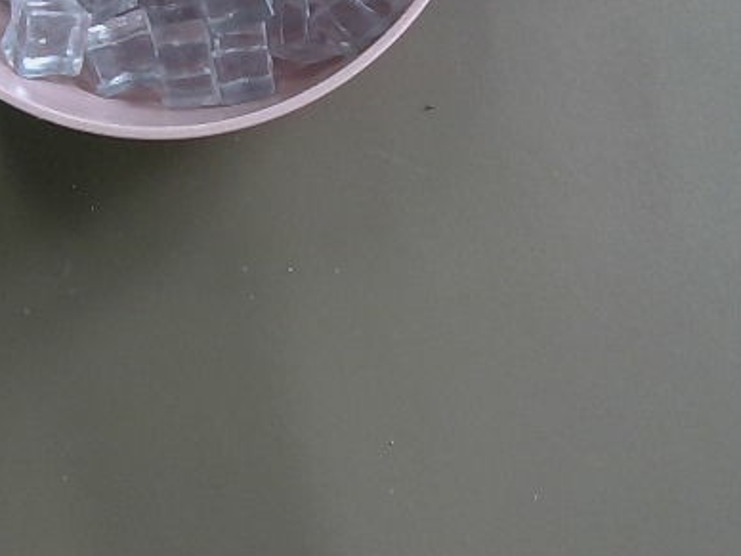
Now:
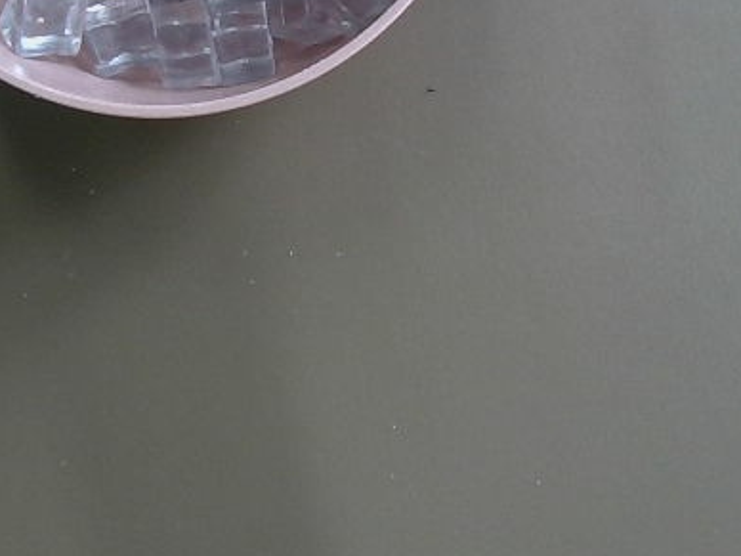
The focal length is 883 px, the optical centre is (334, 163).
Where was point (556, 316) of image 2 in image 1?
[554, 332]
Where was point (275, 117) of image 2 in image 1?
[275, 135]
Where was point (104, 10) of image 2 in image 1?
[105, 30]
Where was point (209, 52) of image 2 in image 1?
[209, 72]
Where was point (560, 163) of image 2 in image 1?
[557, 180]
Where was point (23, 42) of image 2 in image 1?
[25, 63]
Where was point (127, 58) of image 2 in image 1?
[127, 77]
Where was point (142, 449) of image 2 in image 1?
[142, 466]
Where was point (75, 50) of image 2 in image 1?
[76, 70]
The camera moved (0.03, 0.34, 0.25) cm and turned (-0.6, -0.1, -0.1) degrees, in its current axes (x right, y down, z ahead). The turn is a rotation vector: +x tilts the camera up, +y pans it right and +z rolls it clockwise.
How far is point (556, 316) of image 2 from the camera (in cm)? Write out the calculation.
In image 1: (554, 332)
Lens distortion: small
Corrected for the turn = (554, 332) rotated by (0.6, 0.1, 0.1) degrees = (555, 323)
Parallax in y = 323 − 316 = 7 px, too small to triangulate
Depth by eye ≈ 34.0 cm
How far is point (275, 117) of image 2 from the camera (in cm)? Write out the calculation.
In image 1: (275, 135)
Lens distortion: small
Corrected for the turn = (275, 135) rotated by (0.6, 0.1, 0.1) degrees = (277, 126)
Parallax in y = 126 − 117 = 9 px, too small to triangulate
Depth by eye ≈ 34.9 cm
